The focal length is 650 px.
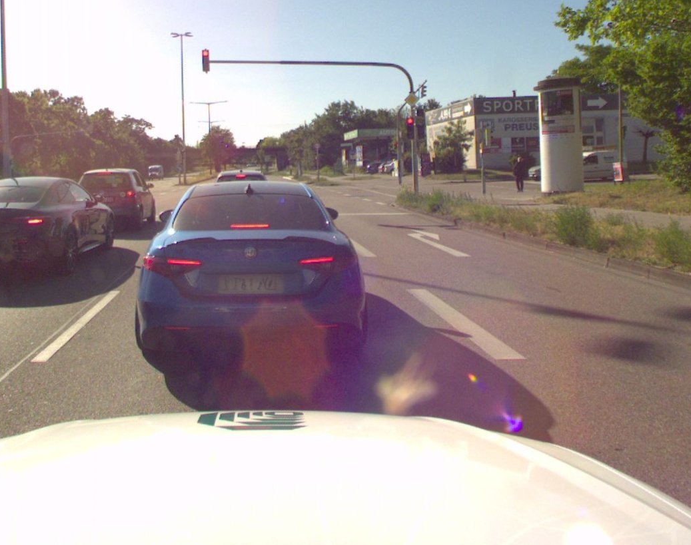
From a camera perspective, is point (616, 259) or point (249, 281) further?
point (616, 259)

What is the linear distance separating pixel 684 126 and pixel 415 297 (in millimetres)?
12139

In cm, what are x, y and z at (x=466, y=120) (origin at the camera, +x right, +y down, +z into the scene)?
(944, -1241, 5367)

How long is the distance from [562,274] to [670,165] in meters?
10.3

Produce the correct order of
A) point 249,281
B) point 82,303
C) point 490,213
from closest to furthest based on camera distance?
point 249,281 → point 82,303 → point 490,213

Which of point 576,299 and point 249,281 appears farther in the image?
point 576,299

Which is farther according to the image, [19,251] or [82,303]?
[19,251]

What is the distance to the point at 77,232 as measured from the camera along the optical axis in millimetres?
9543

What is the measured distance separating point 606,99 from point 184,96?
3709 cm

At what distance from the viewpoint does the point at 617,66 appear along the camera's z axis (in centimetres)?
1835

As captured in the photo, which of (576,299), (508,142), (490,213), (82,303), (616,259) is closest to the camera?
(82,303)

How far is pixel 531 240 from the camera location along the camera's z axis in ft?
43.8

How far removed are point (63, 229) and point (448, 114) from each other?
189ft

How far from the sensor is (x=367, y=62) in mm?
24236

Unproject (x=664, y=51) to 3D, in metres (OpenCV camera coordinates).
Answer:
(7.69, -5.45, 16.75)

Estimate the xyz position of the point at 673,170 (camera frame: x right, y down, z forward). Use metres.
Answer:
(7.92, -2.64, 17.41)

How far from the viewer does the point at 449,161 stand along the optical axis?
5549cm

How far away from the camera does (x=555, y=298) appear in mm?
8052

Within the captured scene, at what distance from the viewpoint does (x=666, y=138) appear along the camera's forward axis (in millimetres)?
17043

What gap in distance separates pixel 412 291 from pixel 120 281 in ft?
12.5

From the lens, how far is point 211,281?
184 inches

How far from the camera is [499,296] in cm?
809

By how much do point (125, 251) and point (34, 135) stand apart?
63536mm
